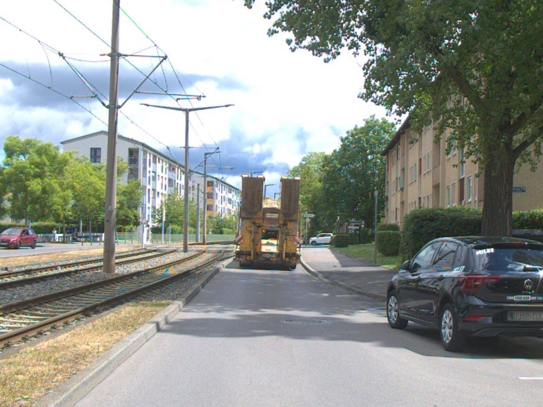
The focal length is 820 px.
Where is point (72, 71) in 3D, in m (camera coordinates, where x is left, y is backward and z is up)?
(6.83, -28.48, 4.33)

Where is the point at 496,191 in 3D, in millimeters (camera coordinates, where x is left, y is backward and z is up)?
(-6617, -24192, 357)

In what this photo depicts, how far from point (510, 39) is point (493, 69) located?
13.4 feet

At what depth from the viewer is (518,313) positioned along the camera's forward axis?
33.2 ft

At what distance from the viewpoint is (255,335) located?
39.3 feet

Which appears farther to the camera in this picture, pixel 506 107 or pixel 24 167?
pixel 24 167

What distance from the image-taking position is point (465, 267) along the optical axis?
1059 cm

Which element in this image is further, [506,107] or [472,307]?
[506,107]

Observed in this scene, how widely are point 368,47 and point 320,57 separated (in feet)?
13.4

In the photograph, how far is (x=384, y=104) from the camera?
25.8 meters

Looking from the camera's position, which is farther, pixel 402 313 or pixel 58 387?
pixel 402 313

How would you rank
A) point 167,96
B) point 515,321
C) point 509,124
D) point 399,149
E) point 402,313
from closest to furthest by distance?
point 515,321 < point 402,313 < point 509,124 < point 167,96 < point 399,149

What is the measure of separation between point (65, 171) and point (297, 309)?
166ft

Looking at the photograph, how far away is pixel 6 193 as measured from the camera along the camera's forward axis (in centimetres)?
6091

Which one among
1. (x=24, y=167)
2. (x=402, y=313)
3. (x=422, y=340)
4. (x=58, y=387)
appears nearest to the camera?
(x=58, y=387)

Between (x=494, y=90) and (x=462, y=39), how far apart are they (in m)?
2.53

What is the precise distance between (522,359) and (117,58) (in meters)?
21.2

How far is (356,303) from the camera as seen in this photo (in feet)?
59.4

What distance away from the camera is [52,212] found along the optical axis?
6169 cm

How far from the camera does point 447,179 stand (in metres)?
48.3

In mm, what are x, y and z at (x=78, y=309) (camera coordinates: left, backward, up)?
(3950, -16846, -2077)

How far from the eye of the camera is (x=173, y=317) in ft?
44.9

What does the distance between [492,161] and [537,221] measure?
218 inches
